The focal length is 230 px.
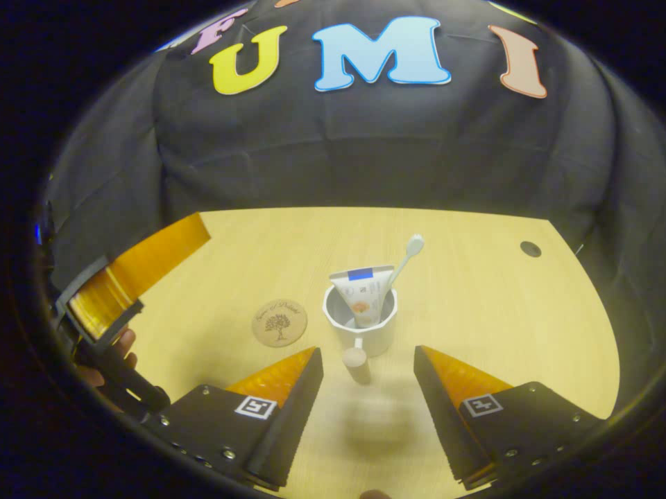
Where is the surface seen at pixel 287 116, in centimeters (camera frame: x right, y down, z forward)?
(-15.6, -44.9, 54.7)

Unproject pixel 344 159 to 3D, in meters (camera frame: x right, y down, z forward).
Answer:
(0.024, -0.291, 0.586)

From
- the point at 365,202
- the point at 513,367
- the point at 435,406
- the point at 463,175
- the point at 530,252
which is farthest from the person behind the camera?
the point at 365,202

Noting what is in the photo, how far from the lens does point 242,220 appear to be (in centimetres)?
61.1

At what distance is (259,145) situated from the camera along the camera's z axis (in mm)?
628

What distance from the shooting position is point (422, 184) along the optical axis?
1.828ft

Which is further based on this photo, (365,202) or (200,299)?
(365,202)

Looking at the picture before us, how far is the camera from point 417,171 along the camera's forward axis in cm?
53.8

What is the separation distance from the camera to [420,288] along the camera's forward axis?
1.123 feet

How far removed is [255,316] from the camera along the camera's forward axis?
1.128 ft

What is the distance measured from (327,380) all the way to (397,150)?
594mm

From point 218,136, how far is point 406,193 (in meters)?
0.696

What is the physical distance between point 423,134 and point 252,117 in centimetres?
53.1

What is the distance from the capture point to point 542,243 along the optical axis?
1.168ft

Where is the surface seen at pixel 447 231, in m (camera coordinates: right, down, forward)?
(0.252, -0.047, 0.449)

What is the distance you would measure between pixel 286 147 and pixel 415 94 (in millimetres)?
412

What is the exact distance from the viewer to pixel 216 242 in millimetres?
540

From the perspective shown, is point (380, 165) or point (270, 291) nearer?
point (270, 291)

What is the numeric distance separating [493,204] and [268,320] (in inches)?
25.72

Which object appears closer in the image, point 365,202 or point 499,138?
point 499,138

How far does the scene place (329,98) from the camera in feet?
1.582

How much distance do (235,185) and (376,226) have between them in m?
0.571

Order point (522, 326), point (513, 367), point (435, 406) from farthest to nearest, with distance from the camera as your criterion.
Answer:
point (522, 326)
point (513, 367)
point (435, 406)
